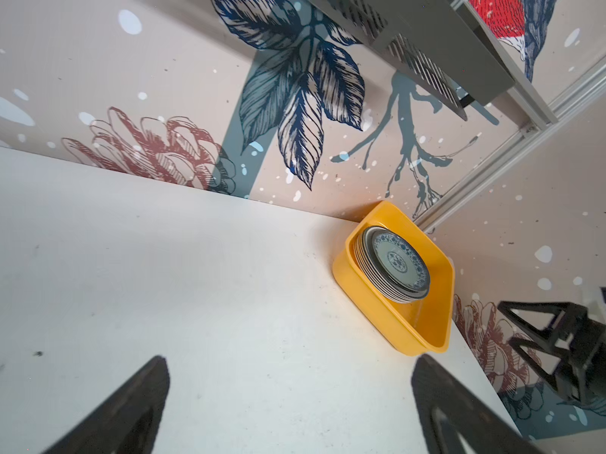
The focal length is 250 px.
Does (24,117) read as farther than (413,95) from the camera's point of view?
No

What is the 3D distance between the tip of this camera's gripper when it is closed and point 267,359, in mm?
285

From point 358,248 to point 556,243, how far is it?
426mm

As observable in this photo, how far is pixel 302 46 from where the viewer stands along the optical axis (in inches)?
14.64

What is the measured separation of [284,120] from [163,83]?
194 millimetres

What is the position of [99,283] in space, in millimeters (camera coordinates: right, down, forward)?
(-239, 62, 288)

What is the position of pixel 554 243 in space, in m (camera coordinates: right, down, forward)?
(0.543, 0.034, 0.585)

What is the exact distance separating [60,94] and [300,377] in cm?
47.8

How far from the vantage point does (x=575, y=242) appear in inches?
22.00

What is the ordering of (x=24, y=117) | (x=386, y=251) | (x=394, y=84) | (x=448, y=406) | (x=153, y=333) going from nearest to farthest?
(x=448, y=406) < (x=153, y=333) < (x=24, y=117) < (x=394, y=84) < (x=386, y=251)

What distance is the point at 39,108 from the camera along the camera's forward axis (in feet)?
1.033

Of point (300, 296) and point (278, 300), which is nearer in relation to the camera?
point (278, 300)

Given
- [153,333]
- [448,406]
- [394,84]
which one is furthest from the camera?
[394,84]

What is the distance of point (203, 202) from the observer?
17.80 inches

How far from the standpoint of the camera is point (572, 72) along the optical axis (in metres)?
0.551

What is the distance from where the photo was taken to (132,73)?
0.325 meters

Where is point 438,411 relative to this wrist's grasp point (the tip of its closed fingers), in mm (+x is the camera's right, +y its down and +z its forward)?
(47, 3, -14)

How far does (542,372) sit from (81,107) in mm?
756

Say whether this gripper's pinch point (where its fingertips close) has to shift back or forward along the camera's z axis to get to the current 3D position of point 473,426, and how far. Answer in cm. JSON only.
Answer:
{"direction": "back", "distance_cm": 2.9}

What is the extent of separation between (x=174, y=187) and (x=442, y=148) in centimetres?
60.0

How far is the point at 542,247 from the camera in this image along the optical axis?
60.1 cm

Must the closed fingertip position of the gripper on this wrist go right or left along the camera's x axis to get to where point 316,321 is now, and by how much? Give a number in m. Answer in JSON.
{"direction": "right", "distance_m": 0.027}

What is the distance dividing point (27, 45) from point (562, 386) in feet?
2.561

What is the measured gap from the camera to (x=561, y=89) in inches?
22.75

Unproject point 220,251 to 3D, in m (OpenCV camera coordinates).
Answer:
(-0.135, 0.037, 0.409)

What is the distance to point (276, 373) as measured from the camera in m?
0.345
